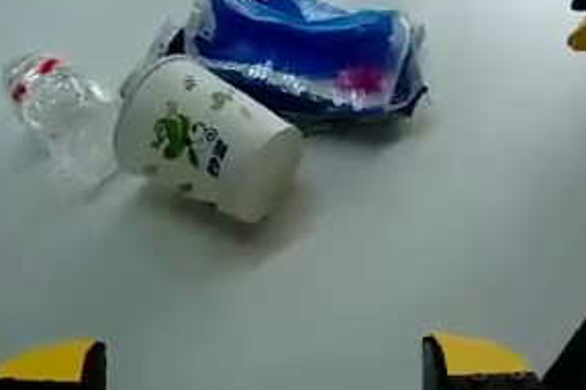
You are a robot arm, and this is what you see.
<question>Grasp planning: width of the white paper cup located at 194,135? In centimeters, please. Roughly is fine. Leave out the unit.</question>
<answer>6</answer>
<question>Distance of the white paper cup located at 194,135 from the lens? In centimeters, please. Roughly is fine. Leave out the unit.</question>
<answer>20</answer>
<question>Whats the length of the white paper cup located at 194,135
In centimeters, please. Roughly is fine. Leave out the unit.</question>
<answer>9</answer>
